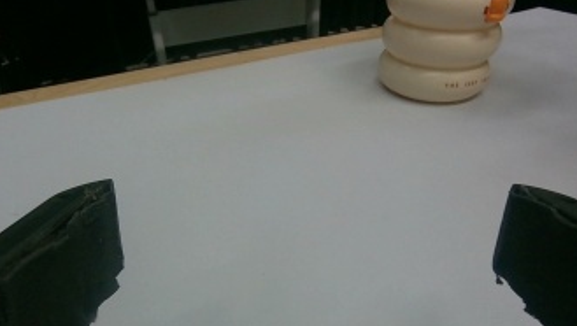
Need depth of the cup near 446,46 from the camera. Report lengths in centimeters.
Estimated at 32.5 centimeters.
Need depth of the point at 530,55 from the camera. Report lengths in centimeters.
Estimated at 45.8 centimeters.
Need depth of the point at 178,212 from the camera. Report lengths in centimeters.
Estimated at 23.8 centimeters.
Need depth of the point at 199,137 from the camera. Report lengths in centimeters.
Estimated at 31.2 centimeters.
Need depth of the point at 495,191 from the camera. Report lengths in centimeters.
Estimated at 25.5 centimeters.
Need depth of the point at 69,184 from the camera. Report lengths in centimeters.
Estimated at 26.1 centimeters.
